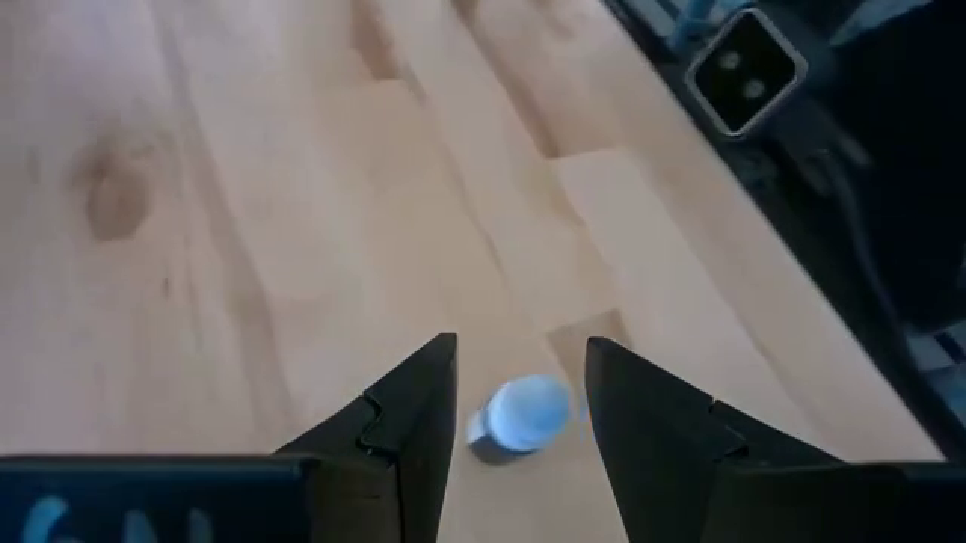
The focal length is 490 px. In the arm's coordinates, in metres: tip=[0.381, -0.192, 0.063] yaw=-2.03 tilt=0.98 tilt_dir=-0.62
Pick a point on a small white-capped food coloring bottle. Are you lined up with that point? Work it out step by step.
Small white-capped food coloring bottle: at (519, 417)
Going straight down, the gripper lands at: (516, 382)
Gap right in the picture ~ 0.002 m
Gap up in the picture ~ -0.008 m
Picture right, in the arm's axes = (cos(yaw), sin(yaw)) = (cos(-2.03), sin(-2.03)) = (-0.443, -0.896)
Picture up, in the arm's axes = (-sin(yaw), cos(yaw)) = (0.896, -0.443)
Move = gap right * picture right + gap up * picture up = 0.002 * (-0.443, -0.896) + (-0.008) * (0.896, -0.443) = (-0.008, 0.002) m
New position = tip + move = (0.381, -0.192) + (-0.008, 0.002) = (0.373, -0.190) m
Length of the move = sqrt((-0.008)**2 + 0.002**2) = 0.008 m
Lined up (within 0.02 m)? 0.008 < 0.02, so yes
